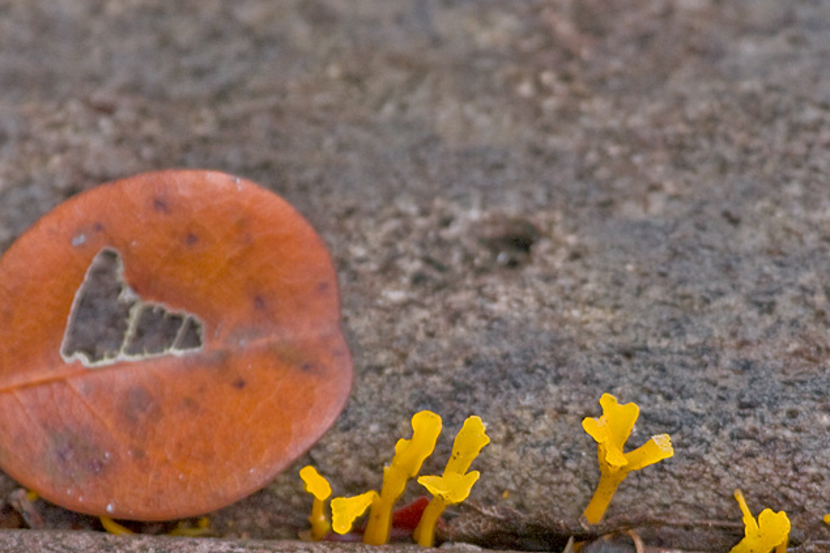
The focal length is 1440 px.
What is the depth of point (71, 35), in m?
0.16
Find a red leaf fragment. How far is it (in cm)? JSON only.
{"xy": [153, 348], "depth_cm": 13.1}
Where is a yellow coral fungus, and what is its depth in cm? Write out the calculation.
Position in the image: (401, 473)
Edge pixels: (367, 543), (431, 412)
Apparent size = √((431 − 367)² + (543 − 412)²) = 146 px
Actual size ≈ 1.2 cm
Distance = focal length × actual size / apparent size = 1440 × 1.2 / 146 = 11.8 cm
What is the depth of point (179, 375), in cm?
12.8
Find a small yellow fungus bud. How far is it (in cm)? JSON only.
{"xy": [613, 452], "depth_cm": 11.4}
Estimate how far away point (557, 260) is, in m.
0.14
